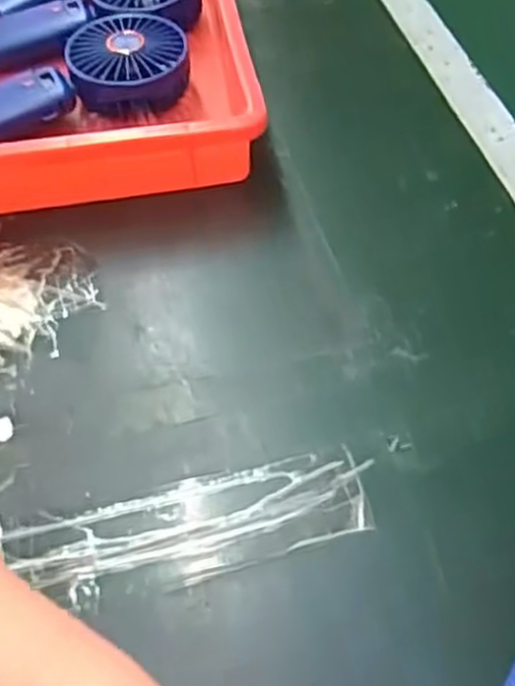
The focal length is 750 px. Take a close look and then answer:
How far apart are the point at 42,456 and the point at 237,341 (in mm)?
120

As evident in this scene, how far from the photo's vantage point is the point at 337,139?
1.794 ft

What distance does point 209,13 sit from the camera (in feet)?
2.13

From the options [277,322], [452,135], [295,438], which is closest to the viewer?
[295,438]

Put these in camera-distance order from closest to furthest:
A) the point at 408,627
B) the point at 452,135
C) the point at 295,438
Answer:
the point at 408,627, the point at 295,438, the point at 452,135

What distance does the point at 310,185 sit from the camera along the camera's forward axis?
513mm

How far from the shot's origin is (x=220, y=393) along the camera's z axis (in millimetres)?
422

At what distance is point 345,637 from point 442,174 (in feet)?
1.04

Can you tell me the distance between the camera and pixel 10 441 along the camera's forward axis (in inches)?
16.13

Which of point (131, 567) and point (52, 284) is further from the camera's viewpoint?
point (52, 284)

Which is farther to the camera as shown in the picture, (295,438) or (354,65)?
(354,65)

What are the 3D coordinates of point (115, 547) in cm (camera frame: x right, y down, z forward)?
(-6.6, 9.4, 37.6)

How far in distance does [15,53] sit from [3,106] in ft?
0.30

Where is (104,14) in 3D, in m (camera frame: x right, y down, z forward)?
(-0.123, -0.263, 0.578)

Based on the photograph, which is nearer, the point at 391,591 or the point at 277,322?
the point at 391,591

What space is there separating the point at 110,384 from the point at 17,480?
6.6 cm

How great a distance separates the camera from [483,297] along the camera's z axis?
1.475ft

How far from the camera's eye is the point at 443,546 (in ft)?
1.21

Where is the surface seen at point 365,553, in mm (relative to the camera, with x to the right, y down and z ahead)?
(52, 98, 369)

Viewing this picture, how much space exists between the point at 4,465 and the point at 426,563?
21.4 centimetres

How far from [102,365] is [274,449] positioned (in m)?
0.11

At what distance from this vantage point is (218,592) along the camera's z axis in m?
0.36

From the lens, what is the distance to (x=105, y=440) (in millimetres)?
405
